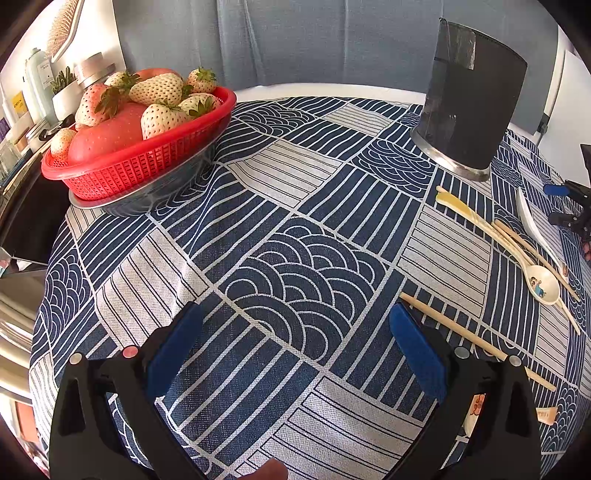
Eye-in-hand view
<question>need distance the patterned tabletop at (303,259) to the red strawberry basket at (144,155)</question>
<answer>Close to 10.9 cm.</answer>
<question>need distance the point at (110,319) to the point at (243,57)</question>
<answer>Close to 39.1 cm.</answer>
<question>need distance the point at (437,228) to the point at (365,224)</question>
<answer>Close to 6.0 cm.</answer>
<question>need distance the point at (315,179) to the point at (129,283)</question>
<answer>Close to 15.7 cm.</answer>
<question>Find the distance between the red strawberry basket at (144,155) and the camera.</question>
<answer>Close to 9.8 cm.</answer>
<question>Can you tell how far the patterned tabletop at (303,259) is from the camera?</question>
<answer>Looks like 13.3 cm.</answer>
